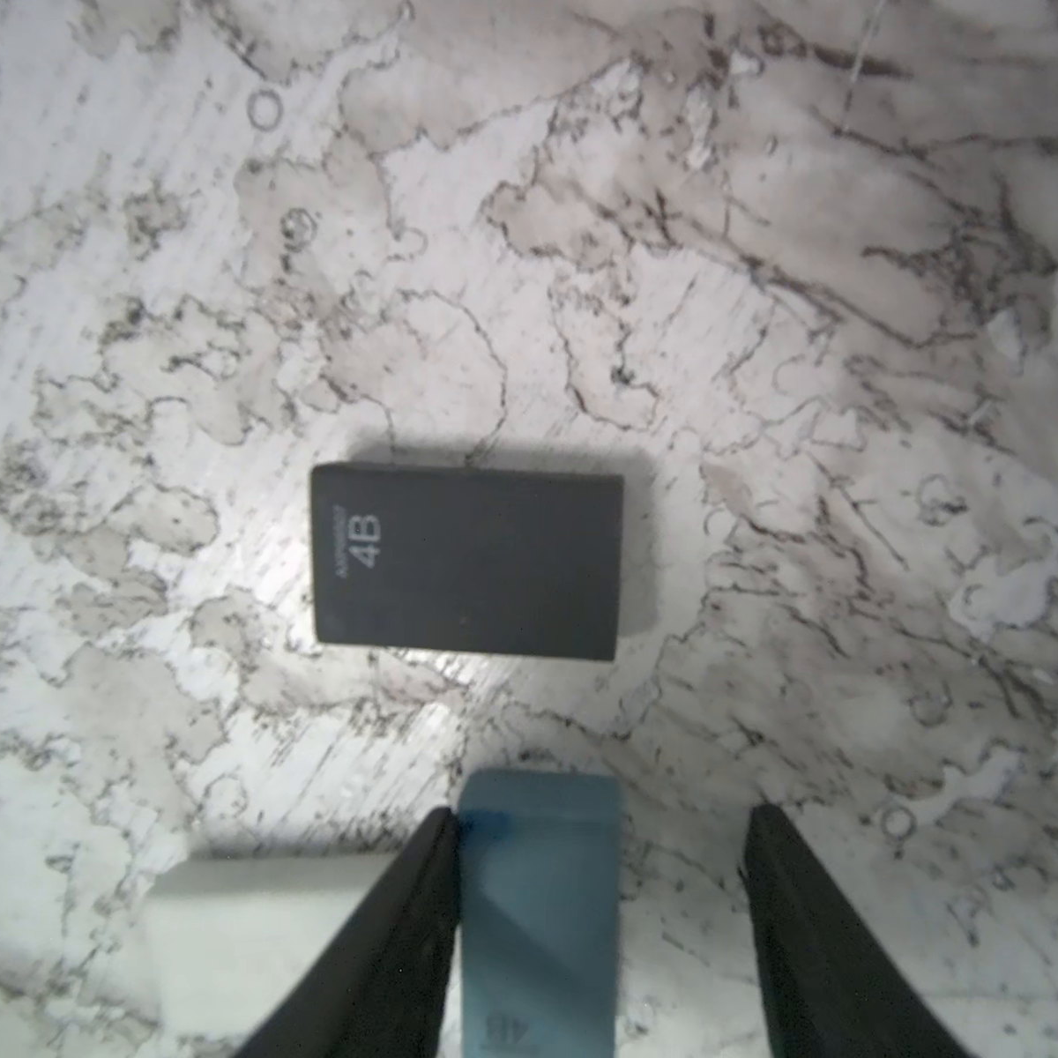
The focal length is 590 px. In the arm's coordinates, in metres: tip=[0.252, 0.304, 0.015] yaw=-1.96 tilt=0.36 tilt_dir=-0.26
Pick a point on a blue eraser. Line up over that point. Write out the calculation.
Blue eraser: at (541, 897)
Where the gripper would land: (611, 851)
Error right in the image ≈ -0.009 m
Error up in the image ≈ -0.001 m
Image right, in the arm's axes = (cos(yaw), sin(yaw)) = (cos(-1.96), sin(-1.96)) = (-0.379, -0.925)
Image up, in the arm's axes = (-sin(yaw), cos(yaw)) = (0.925, -0.379)
Move = error right * image right + error up * image up = -0.009 * (-0.379, -0.925) + (-0.001) * (0.925, -0.379) = (0.002, 0.009) m
Target = tip + move = (0.252, 0.304) + (0.002, 0.009) = (0.254, 0.313) m
Distance to move = sqrt(0.002^2 + 0.009^2) = 0.009 m
Lined up before moving (within 0.02 m)? 0.009 < 0.02, so yes
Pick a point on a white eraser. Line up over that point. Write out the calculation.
White eraser: at (258, 925)
Where the gripper would land: (611, 851)
Error right in the image ≈ -0.058 m
Error up in the image ≈ -0.014 m
Image right, in the arm's axes = (cos(yaw), sin(yaw)) = (cos(-1.96), sin(-1.96)) = (-0.379, -0.925)
Image up, in the arm's axes = (-sin(yaw), cos(yaw)) = (0.925, -0.379)
Move = error right * image right + error up * image up = -0.058 * (-0.379, -0.925) + (-0.014) * (0.925, -0.379) = (0.009, 0.059) m
Target = tip + move = (0.252, 0.304) + (0.009, 0.059) = (0.261, 0.363) m
Distance to move = sqrt(0.009^2 + 0.059^2) = 0.060 m
Lined up before moving (within 0.02 m)? 0.060 >= 0.02, so no
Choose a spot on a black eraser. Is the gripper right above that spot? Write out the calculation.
Black eraser: at (467, 561)
Where the gripper would land: (611, 851)
Error right in the image ≈ -0.021 m
Error up in the image ≈ 0.044 m
Image right, in the arm's axes = (cos(yaw), sin(yaw)) = (cos(-1.96), sin(-1.96)) = (-0.379, -0.925)
Image up, in the arm's axes = (-sin(yaw), cos(yaw)) = (0.925, -0.379)
Move = error right * image right + error up * image up = -0.021 * (-0.379, -0.925) + 0.044 * (0.925, -0.379) = (0.049, 0.003) m
Target = tip + move = (0.252, 0.304) + (0.049, 0.003) = (0.301, 0.307) m
Distance to move = sqrt(0.049^2 + 0.003^2) = 0.049 m
Lined up (within 0.02 m)? 0.049 >= 0.02, so no
